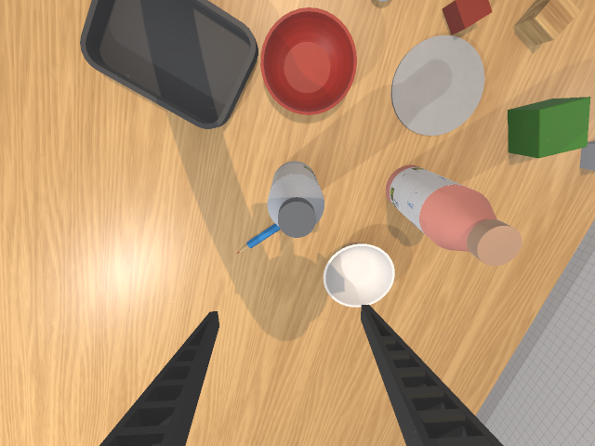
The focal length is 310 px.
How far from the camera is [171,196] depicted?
0.37 metres

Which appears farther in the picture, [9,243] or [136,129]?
[9,243]

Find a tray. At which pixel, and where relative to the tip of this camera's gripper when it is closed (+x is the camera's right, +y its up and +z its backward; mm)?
[173,54], offset (-123, 214, -175)

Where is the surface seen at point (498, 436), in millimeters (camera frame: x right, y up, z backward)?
(479, -508, -743)

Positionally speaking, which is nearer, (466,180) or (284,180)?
(284,180)

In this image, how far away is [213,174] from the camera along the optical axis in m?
0.36

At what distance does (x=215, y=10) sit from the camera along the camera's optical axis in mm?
287

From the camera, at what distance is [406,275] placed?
1.359 feet

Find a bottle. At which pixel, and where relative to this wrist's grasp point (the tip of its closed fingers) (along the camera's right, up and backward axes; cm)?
[296, 198], offset (0.2, 6.2, -10.4)

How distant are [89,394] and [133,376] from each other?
0.08m

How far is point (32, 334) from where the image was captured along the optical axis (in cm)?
43.2

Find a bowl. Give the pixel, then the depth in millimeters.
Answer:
[309, 60], 322 millimeters

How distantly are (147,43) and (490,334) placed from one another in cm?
56.6

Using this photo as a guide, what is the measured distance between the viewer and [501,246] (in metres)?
0.21

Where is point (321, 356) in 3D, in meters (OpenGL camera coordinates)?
(0.035, -0.195, -0.456)

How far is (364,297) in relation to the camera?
15.89 inches

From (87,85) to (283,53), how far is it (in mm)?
208

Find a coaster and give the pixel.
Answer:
(438,85)

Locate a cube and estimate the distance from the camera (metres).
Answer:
[465,13], 0.291 metres

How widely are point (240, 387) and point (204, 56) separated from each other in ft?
1.47

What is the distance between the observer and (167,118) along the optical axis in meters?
0.34

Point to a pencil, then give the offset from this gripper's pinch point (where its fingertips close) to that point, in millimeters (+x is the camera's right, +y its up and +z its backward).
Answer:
(259, 238), offset (-43, 24, -238)

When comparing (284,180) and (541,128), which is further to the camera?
(541,128)
